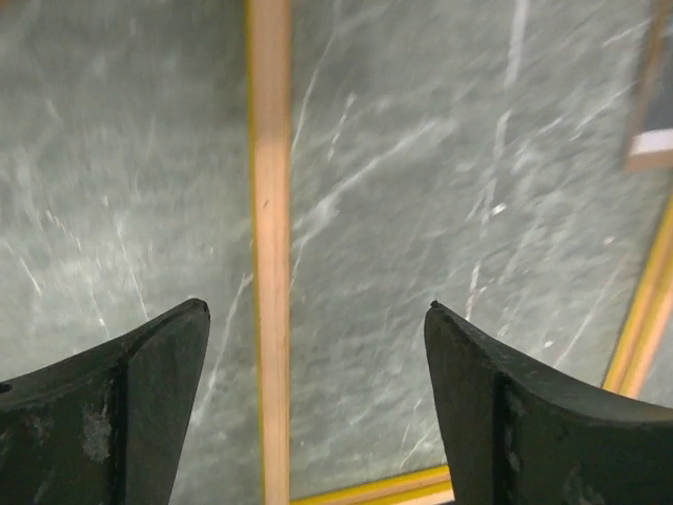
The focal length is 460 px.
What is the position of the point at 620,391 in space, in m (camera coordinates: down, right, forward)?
(0.126, 0.257, 0.407)

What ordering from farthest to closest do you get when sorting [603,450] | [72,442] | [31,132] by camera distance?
1. [31,132]
2. [72,442]
3. [603,450]

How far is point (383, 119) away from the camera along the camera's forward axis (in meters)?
0.256

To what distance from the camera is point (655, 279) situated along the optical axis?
1.224 feet

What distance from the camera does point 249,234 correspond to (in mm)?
257

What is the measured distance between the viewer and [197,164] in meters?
0.235

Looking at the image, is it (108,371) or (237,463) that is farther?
(237,463)

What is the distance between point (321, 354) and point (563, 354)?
0.219 meters

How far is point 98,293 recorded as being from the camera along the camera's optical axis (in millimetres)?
244

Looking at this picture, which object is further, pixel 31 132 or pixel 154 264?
pixel 154 264

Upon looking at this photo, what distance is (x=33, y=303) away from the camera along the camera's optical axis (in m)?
0.236

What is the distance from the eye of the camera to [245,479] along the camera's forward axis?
331 millimetres

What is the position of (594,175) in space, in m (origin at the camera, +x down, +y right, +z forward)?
(-0.054, 0.182, 0.320)

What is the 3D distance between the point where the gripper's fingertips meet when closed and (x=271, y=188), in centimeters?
10.4

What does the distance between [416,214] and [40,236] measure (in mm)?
209

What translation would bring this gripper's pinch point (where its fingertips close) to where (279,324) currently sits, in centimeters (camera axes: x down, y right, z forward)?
(2.4, -2.7, 11.7)

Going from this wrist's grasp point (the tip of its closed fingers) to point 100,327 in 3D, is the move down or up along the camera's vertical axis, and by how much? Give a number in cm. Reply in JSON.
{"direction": "down", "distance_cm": 2.4}

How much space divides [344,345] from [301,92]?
0.166m

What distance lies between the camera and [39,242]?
0.225 meters

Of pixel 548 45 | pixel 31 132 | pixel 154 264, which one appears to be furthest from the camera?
pixel 548 45

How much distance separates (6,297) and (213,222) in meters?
0.112

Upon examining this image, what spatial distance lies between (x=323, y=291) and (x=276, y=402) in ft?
0.252

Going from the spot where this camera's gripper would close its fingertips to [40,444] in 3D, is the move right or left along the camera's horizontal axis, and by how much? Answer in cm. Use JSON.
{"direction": "left", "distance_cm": 3.5}

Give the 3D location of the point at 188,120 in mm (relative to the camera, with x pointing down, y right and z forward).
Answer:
(-66, -74, 225)

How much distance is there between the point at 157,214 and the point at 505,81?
0.214 meters

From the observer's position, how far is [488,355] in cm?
9.7

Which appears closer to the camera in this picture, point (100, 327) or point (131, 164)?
point (131, 164)
